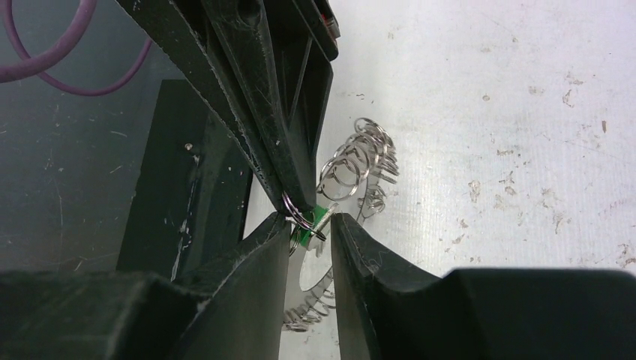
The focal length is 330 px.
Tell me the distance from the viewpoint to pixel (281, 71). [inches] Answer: Looks like 5.7 inches.
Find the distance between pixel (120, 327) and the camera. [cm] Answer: It's 3.1 centimeters away.
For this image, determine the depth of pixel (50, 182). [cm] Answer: That's 39.2 centimeters.
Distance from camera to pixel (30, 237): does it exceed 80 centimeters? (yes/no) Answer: No
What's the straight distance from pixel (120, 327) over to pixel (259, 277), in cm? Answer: About 5.5 centimeters apart.
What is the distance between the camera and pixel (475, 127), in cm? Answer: Its depth is about 33.1 centimeters.
